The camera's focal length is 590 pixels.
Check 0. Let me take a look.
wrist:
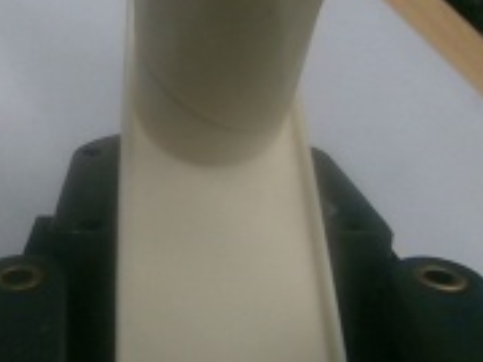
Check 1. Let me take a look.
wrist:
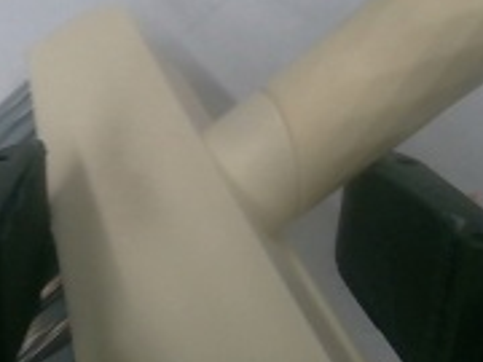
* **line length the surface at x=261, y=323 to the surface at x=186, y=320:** 1 cm.
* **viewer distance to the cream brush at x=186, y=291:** 8 cm.
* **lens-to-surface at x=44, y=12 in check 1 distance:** 17 cm.
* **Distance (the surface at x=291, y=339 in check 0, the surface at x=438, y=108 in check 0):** 29 cm.
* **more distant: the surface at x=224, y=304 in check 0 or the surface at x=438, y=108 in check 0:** The surface at x=438, y=108 in check 0.
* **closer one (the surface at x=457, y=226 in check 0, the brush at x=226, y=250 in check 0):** The brush at x=226, y=250 in check 0.
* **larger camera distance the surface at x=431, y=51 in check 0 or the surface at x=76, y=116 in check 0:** The surface at x=431, y=51 in check 0.
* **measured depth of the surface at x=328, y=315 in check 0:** 8 cm.
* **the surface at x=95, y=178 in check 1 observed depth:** 9 cm.
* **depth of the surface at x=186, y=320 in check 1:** 7 cm.
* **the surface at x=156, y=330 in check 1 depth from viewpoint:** 7 cm.
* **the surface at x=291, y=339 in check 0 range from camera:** 7 cm.
